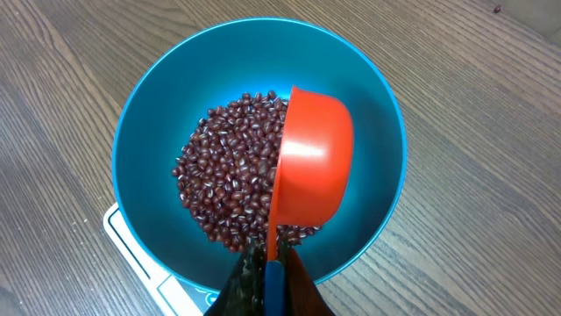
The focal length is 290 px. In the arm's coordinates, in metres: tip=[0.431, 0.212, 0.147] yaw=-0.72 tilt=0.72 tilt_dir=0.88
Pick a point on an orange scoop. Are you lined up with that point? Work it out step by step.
Orange scoop: pixel (316, 145)
Going straight down, the gripper lands at: (283, 250)
Offset right in the picture ≈ 0.015 m
Offset up in the picture ≈ 0.044 m
Picture right, in the arm's axes = (cos(yaw), sin(yaw)) = (cos(-0.72), sin(-0.72)) = (0.752, -0.659)
Picture up, in the arm's axes = (-sin(yaw), cos(yaw)) = (0.659, 0.752)
Move = offset right × picture right + offset up × picture up = 0.015 × (0.752, -0.659) + 0.044 × (0.659, 0.752) = (0.040, 0.023) m
Target = tip + move = (0.431, 0.212) + (0.040, 0.023) = (0.471, 0.235) m
Distance to move = √(0.040² + 0.023²) = 0.046 m
Lined up (within 0.02 m)? 0.046 ≥ 0.02, so no
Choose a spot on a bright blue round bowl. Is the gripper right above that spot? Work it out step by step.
Bright blue round bowl: pixel (259, 53)
Going straight down, the gripper lands at: (283, 250)
Offset right in the picture ≈ -0.017 m
Offset up in the picture ≈ 0.137 m
Picture right, in the arm's axes = (cos(yaw), sin(yaw)) = (cos(-0.72), sin(-0.72)) = (0.752, -0.659)
Picture up, in the arm's axes = (-sin(yaw), cos(yaw)) = (0.659, 0.752)
Move = offset right × picture right + offset up × picture up = -0.017 × (0.752, -0.659) + 0.137 × (0.659, 0.752) = (0.077, 0.114) m
Target = tip + move = (0.431, 0.212) + (0.077, 0.114) = (0.508, 0.326) m
Distance to move = √(0.077² + 0.114²) = 0.138 m
Lined up (within 0.02 m)? 0.138 ≥ 0.02, so no
